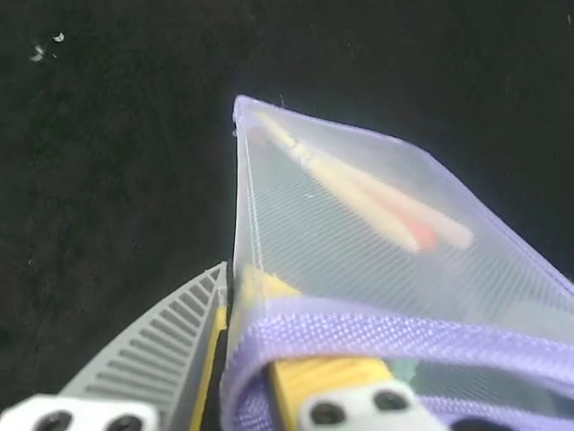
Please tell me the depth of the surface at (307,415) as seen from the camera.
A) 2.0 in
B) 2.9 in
B
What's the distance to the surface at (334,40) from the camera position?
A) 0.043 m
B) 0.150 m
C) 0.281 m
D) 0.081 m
C
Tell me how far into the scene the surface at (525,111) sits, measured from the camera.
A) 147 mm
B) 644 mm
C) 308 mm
C
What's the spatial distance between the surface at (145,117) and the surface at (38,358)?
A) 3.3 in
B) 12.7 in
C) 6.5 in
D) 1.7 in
C
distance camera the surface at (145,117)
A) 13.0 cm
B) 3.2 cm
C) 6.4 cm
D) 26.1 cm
D
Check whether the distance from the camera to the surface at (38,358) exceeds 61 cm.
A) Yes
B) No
B
